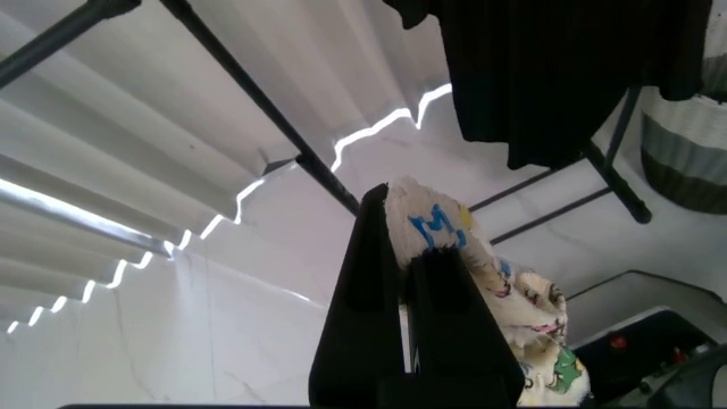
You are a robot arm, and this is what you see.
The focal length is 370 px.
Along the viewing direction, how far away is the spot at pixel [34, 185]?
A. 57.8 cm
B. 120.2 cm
B. 120.2 cm
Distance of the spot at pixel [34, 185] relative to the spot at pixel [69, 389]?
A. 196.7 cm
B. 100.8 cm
B. 100.8 cm
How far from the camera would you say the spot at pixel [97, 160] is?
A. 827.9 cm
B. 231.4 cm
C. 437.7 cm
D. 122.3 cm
D. 122.3 cm
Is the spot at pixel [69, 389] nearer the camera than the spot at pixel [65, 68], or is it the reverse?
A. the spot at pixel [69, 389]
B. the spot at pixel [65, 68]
B. the spot at pixel [65, 68]
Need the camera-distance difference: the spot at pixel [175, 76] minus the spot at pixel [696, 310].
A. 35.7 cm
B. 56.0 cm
A. 35.7 cm
